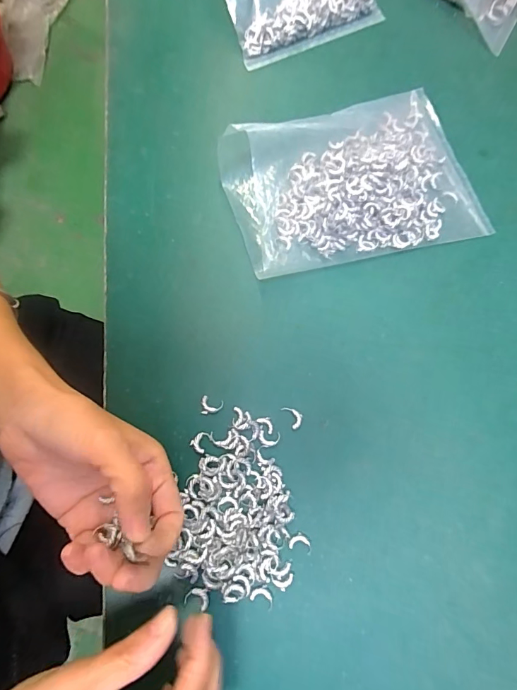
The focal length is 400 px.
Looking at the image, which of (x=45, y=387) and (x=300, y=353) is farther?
(x=300, y=353)

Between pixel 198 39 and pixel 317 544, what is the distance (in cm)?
43.6

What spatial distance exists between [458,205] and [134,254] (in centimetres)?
26.7

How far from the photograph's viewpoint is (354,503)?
10.79 inches

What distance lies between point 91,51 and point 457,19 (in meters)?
1.344

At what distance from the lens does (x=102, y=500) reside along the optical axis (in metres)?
0.228

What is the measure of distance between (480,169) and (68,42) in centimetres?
150.5

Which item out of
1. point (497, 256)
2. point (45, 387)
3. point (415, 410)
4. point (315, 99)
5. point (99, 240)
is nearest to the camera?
point (45, 387)

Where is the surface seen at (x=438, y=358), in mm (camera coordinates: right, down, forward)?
(136, 10, 300)

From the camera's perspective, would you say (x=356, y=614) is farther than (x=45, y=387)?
Yes

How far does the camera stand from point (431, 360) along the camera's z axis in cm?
30.0

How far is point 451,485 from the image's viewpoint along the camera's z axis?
0.914ft

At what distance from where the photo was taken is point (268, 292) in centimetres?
30.8

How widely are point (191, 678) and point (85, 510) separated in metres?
0.099

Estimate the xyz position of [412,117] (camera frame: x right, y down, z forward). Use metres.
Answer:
(0.134, -0.199, 0.348)

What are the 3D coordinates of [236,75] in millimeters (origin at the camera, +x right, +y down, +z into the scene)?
(-20, -244, 361)

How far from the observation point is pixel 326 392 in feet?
0.955

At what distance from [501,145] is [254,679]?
446mm

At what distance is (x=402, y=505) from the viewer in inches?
10.81

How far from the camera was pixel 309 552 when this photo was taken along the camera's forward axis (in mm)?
264

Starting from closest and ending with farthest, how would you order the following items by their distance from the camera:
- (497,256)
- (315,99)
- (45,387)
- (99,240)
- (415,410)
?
(45,387) < (415,410) < (497,256) < (315,99) < (99,240)

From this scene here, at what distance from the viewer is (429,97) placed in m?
0.359

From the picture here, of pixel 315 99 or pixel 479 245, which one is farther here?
pixel 315 99
